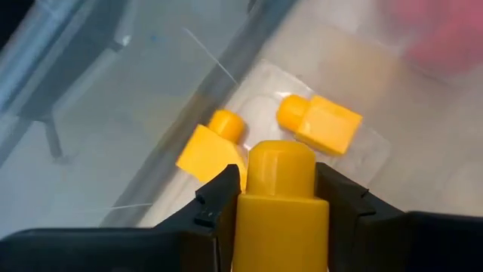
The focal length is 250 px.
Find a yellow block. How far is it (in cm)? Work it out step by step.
Pixel: (282, 214)
Edge pixels: (237, 205), (327, 208)
Apparent size = √((327 − 237)² + (208 − 205)²) = 90 px
Real size ≈ 2.8 cm
Distance = focal length × real size / apparent size = 250 × 2.8 / 90 = 7.8 cm
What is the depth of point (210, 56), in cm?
23.2
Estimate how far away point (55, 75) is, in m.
0.265
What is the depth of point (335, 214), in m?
0.073
